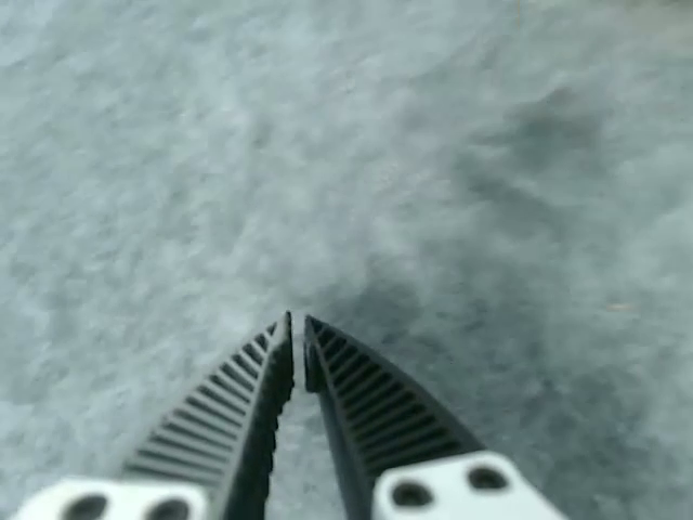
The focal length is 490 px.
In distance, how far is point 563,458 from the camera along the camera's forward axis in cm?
13.7

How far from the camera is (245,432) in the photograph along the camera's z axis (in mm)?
87

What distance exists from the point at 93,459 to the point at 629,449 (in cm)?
15.5

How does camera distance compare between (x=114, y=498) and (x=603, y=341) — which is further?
(x=603, y=341)

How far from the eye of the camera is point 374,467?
0.080m

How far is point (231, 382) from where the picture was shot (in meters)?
0.100

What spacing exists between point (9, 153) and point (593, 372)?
0.700 feet

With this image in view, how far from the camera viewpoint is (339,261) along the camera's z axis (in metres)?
0.158

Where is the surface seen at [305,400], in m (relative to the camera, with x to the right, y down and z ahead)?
(-0.012, 0.041, 0.145)

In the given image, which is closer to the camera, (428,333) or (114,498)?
(114,498)

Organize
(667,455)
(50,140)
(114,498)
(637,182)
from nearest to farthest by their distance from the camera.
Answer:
(114,498) → (667,455) → (637,182) → (50,140)

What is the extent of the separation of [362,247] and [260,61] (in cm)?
8.2

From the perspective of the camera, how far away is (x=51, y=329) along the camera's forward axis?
161mm

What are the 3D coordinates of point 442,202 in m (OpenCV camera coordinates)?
(0.032, -0.020, 0.159)

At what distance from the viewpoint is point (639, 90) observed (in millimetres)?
164

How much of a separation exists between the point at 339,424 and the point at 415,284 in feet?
0.230

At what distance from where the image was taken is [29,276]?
0.167 meters

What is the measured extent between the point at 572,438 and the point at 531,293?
1.66 inches

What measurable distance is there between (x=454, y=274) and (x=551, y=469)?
0.199ft

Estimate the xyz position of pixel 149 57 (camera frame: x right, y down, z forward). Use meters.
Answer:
(-0.075, -0.078, 0.187)

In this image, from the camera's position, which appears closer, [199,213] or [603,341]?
[603,341]

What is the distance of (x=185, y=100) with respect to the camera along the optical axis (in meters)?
0.180

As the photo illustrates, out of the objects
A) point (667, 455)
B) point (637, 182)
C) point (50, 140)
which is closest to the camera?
point (667, 455)
